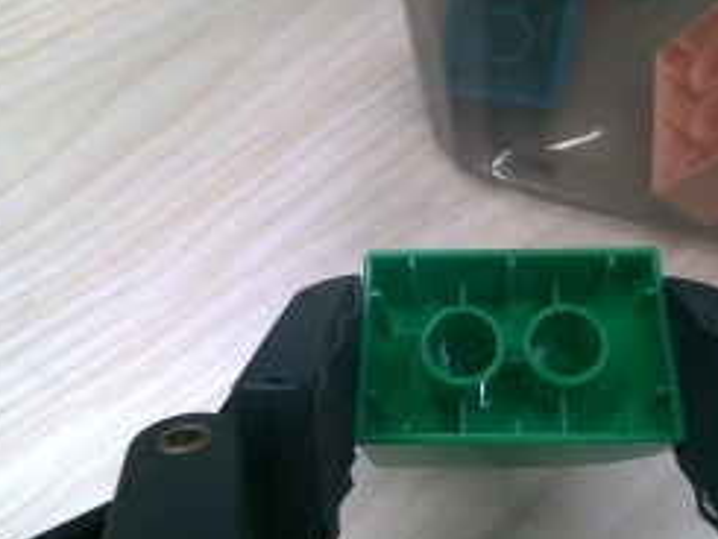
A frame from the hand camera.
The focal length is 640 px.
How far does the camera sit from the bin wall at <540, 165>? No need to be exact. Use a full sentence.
In this image, the depth of the bin wall at <540, 165> is roughly 17 cm.
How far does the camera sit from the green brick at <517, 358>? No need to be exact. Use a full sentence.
In this image, the depth of the green brick at <517, 358> is roughly 8 cm.
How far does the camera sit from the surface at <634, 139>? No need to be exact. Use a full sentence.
In this image, the depth of the surface at <634, 139> is roughly 17 cm.
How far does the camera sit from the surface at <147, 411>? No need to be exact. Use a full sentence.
In this image, the depth of the surface at <147, 411> is roughly 16 cm.
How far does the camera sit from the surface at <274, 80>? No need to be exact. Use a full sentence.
In this image, the depth of the surface at <274, 80> is roughly 20 cm.
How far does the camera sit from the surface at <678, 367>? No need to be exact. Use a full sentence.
In this image, the depth of the surface at <678, 367> is roughly 8 cm.
